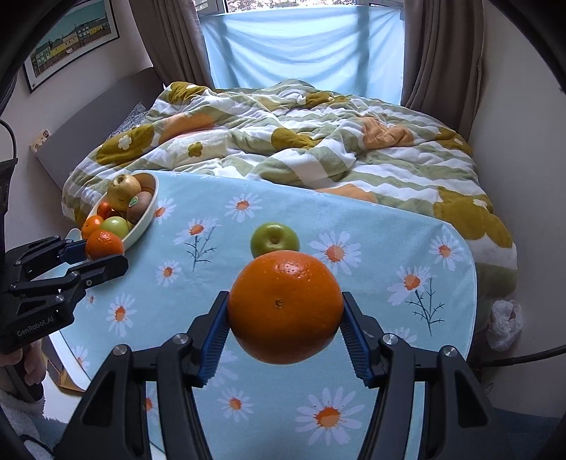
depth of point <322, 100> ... 34.6 inches
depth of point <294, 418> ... 6.1 inches
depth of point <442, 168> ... 21.4 inches
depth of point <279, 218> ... 11.3 inches
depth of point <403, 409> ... 1.6 inches
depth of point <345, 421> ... 5.8 inches
